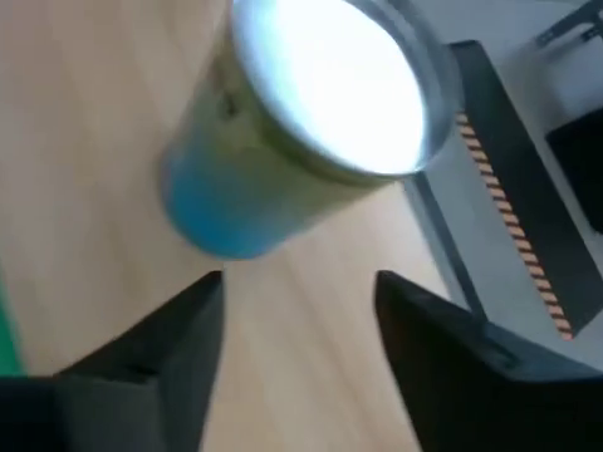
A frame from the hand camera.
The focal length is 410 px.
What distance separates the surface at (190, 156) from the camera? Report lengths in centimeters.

14.2 cm

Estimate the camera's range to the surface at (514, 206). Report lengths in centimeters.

191.9 cm

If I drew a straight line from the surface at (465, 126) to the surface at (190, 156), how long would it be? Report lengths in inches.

78.5 in

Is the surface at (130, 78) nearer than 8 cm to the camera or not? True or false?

false

